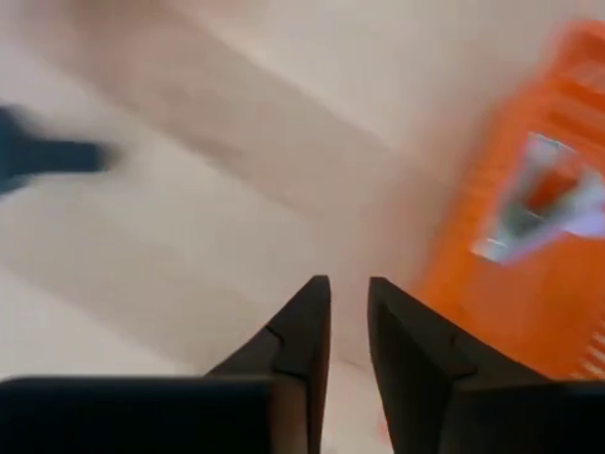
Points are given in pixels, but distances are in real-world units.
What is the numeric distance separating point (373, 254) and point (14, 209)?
0.535ft

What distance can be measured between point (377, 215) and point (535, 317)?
0.09 m

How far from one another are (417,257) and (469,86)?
8.0cm

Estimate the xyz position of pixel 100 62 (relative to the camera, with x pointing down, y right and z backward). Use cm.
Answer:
(-7.0, -8.6, -17.6)

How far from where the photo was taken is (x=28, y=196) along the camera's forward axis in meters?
0.18

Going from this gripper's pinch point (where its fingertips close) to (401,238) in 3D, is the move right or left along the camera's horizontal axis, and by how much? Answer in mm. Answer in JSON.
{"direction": "right", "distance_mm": 32}

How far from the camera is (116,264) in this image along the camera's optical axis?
190 millimetres

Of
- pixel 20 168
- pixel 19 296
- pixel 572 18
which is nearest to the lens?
pixel 20 168

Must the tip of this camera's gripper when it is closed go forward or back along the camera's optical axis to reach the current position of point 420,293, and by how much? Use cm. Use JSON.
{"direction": "forward", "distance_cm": 8.0}

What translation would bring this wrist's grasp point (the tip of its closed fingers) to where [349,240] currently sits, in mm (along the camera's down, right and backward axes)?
(-12, 8, -79)

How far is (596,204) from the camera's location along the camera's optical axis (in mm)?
175

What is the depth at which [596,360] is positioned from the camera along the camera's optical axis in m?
0.19

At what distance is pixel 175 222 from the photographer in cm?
18.7

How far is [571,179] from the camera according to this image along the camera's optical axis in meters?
0.18

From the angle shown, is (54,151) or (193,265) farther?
(193,265)

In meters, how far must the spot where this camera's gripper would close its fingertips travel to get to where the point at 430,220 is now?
0.09

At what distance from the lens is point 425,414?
66mm

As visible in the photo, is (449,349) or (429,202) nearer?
(449,349)

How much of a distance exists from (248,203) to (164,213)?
3.8cm

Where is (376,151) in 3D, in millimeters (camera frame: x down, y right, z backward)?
(-33, 33, -181)

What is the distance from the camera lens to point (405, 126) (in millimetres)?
179

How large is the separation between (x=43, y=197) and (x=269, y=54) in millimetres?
118

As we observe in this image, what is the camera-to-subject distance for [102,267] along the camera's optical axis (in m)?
0.19

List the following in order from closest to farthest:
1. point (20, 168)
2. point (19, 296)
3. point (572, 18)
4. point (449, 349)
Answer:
point (449, 349), point (20, 168), point (572, 18), point (19, 296)

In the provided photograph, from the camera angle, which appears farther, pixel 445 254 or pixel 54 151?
pixel 445 254

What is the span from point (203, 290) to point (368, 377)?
9.0 cm

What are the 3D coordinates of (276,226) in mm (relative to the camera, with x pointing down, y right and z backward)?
(0, -11, -187)
